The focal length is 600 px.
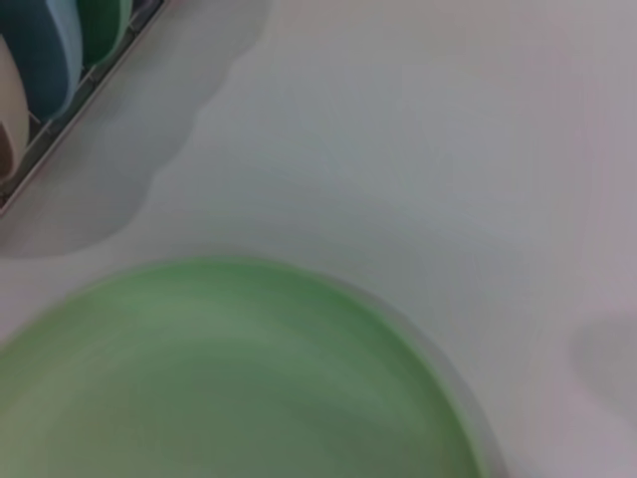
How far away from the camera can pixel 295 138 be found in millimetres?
274

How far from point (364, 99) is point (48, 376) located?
0.181 m

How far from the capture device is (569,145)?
26.4 cm

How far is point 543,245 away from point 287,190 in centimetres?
10.9

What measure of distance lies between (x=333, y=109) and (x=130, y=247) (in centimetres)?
11.0

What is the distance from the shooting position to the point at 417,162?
265 millimetres

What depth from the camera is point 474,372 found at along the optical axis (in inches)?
9.11

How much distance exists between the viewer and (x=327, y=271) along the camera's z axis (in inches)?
9.78

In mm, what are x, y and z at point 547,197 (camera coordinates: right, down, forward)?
(93, -18, 254)

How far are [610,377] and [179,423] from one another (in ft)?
0.547

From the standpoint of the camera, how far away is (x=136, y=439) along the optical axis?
23.4 centimetres

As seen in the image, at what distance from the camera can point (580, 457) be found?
0.731 feet

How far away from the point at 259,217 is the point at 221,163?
3.3 centimetres

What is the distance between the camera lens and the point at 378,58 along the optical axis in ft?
0.957

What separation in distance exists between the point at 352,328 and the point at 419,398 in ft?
0.122

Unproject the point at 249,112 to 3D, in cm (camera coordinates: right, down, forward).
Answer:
(-3.6, -6.0, 28.2)

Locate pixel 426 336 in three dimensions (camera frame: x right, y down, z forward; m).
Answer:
(0.040, 0.038, 0.237)

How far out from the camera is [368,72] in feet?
0.946
